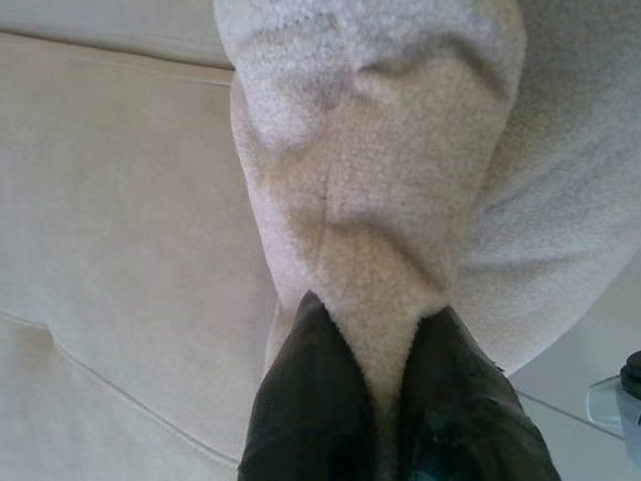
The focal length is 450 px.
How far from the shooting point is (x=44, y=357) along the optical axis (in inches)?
15.50

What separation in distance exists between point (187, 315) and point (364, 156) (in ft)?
0.817

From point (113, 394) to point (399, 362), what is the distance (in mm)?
343

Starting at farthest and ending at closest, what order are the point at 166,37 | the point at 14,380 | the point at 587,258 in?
1. the point at 14,380
2. the point at 166,37
3. the point at 587,258

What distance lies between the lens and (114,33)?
0.330m

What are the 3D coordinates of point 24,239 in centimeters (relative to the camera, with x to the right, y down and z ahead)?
(-25.7, -0.1, 38.8)

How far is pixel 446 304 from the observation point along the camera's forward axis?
0.068 meters

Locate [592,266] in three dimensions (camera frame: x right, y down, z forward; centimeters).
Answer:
(6.9, 0.7, 11.3)

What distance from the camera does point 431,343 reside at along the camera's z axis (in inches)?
2.45

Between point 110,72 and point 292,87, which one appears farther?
point 110,72

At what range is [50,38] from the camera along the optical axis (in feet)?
1.213

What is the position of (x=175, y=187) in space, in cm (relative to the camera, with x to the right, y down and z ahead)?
(-9.3, -3.4, 28.9)

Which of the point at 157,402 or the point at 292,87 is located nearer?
the point at 292,87

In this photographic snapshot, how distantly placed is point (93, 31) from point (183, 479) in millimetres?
341

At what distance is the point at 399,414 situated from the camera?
63mm

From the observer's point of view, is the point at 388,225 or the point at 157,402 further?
the point at 157,402

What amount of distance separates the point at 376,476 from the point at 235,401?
0.242 metres

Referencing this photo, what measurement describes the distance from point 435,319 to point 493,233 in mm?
44

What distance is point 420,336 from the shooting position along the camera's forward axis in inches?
2.51

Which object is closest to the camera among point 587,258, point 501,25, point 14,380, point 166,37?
point 501,25

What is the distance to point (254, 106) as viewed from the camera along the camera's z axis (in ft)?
0.296

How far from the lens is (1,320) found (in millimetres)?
431

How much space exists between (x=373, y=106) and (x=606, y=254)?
0.080 m
